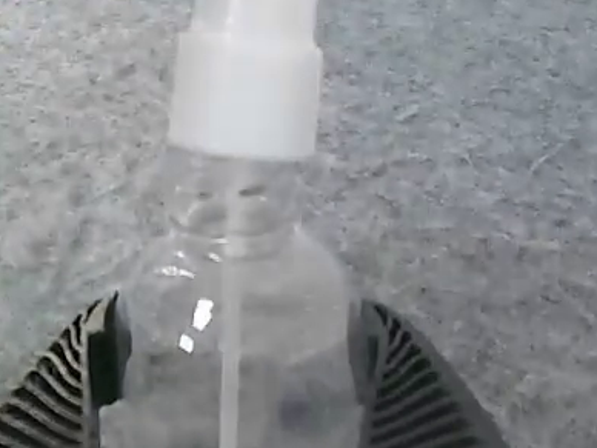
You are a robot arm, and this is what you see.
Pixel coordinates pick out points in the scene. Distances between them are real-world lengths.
direct distance the point at (76, 251)–the point at (90, 259): 6 millimetres
direct distance the point at (414, 233)–the point at (117, 244): 112 millimetres
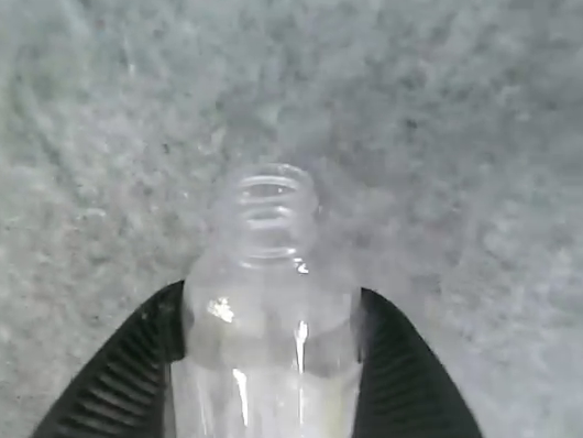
direct distance the point at (15, 40)–the point at (14, 393): 138 millimetres
direct distance the point at (286, 68)–the point at (572, 9): 69 millimetres
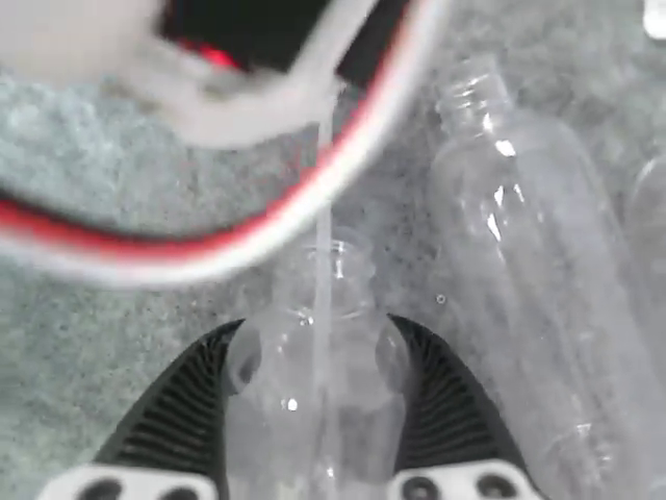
direct distance the point at (332, 351)–the point at (517, 169): 77 millimetres
direct distance the point at (543, 177)–the point at (106, 207): 132 millimetres
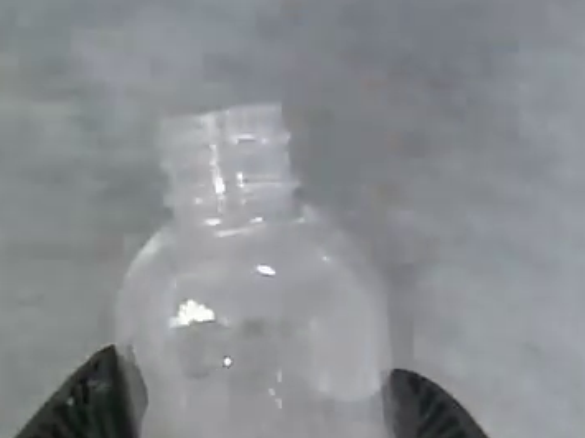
direct distance the point at (221, 129)–the point at (562, 241): 118 millimetres
direct distance the point at (482, 293)–the point at (486, 292): 2 millimetres
